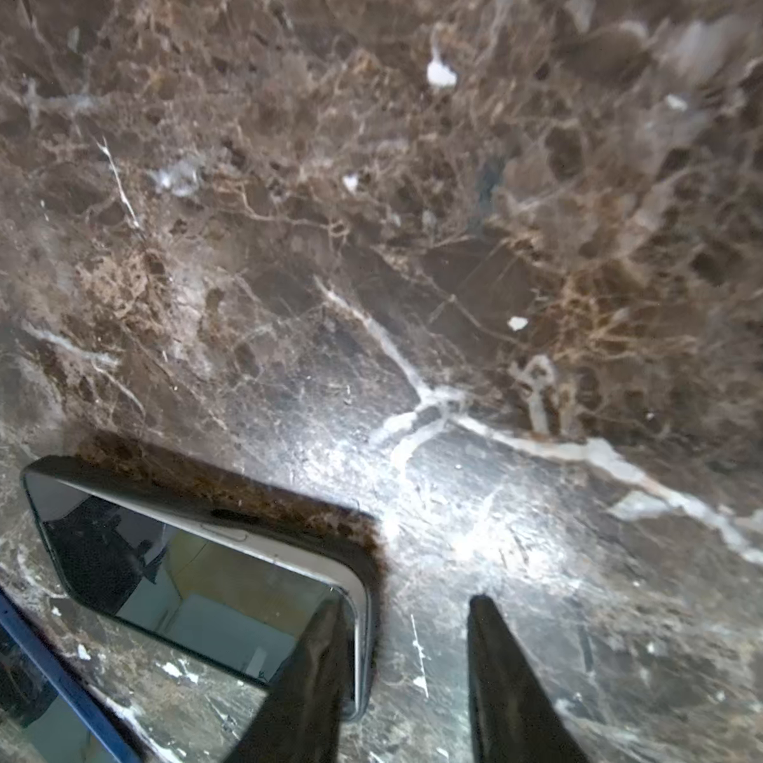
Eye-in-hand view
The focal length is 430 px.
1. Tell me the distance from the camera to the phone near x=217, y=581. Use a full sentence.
The camera sees the phone near x=217, y=581 at a depth of 162 millimeters.
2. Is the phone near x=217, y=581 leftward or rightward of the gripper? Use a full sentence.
In this image, the phone near x=217, y=581 sits on the gripper's left.
